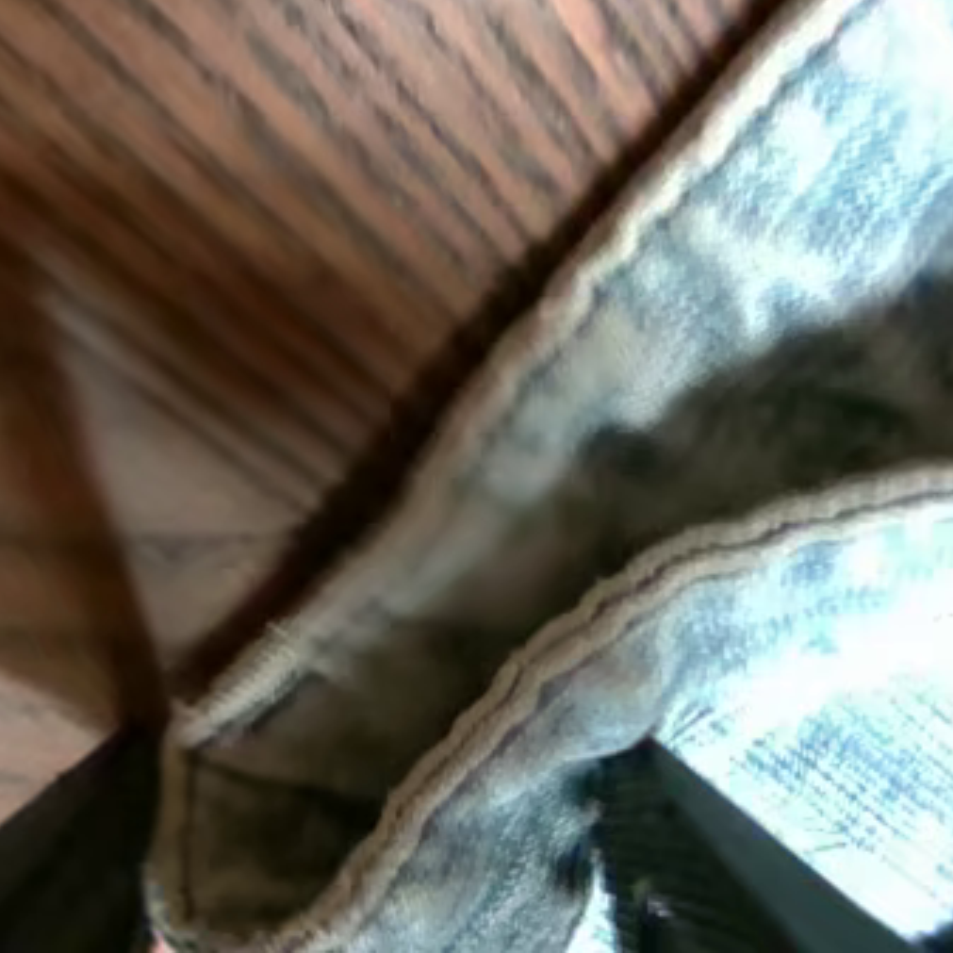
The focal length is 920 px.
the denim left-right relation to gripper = right
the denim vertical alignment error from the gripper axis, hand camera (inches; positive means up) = +1.3
